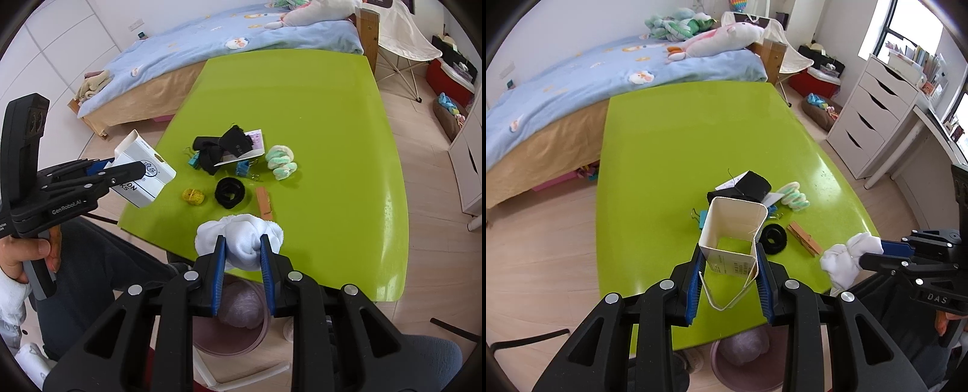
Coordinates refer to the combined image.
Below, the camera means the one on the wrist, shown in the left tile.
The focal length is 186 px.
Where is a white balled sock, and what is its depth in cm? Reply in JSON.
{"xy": [239, 236], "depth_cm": 11.3}
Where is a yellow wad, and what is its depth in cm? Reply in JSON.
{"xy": [193, 196], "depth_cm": 24.4}
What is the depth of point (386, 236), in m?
0.17
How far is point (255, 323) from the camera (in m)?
0.45
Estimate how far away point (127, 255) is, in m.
0.31
